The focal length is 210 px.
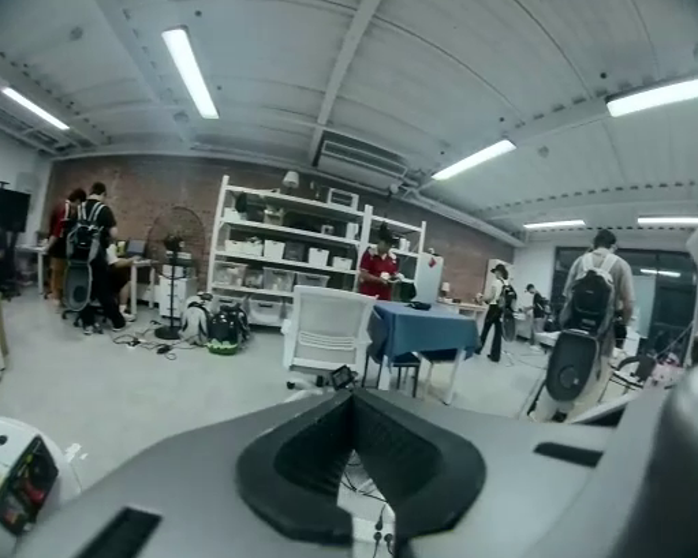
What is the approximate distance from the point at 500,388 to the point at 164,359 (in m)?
3.37

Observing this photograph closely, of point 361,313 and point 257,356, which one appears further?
point 257,356

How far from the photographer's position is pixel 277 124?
7.516 feet

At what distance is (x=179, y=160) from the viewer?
245.3 cm

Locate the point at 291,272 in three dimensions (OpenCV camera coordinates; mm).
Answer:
(-740, -90, 2597)

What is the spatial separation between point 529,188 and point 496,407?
10.648 ft

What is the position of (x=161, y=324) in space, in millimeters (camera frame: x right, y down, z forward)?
(-2322, 540, 1990)

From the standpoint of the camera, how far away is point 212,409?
1.03 metres

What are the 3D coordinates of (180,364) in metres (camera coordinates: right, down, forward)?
(-1.438, 0.725, 1.381)

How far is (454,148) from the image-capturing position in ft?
7.41

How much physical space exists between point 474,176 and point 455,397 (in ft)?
10.14

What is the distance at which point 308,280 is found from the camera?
8.712ft

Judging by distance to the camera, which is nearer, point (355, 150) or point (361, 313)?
point (361, 313)

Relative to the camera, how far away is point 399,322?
122.8 cm

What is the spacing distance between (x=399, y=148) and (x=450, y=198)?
1771 mm

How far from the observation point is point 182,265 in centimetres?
227.7

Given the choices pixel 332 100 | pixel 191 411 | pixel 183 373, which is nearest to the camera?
pixel 191 411

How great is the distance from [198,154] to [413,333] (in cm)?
374.1

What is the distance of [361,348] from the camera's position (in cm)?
121.9

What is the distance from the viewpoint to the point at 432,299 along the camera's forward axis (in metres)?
3.32

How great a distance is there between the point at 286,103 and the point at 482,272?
4846 mm

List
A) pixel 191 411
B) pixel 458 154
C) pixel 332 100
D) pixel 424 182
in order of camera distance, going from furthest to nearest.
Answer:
pixel 424 182 → pixel 458 154 → pixel 332 100 → pixel 191 411

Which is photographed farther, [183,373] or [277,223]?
[277,223]
